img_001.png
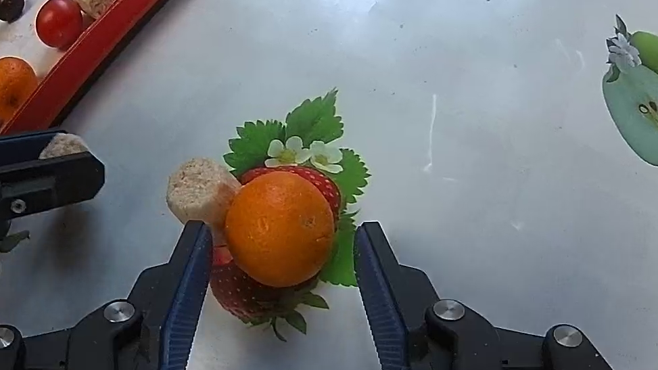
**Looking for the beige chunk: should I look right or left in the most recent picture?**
left

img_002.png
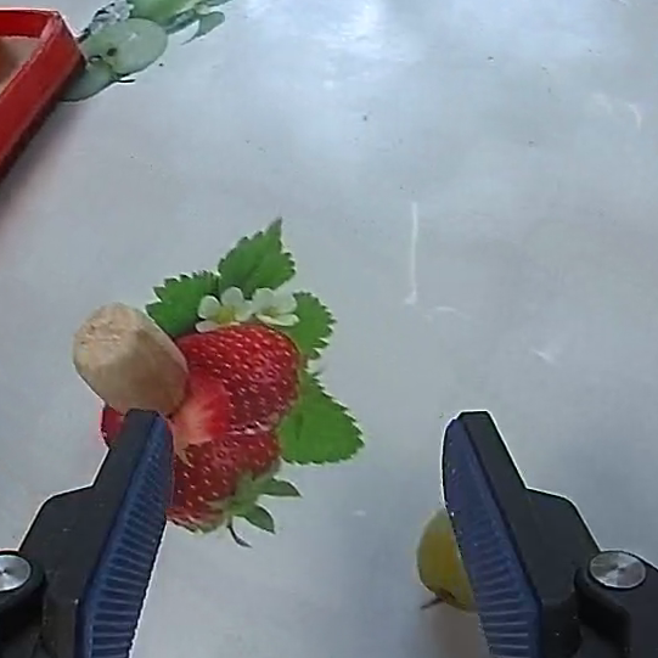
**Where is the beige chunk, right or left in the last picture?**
left

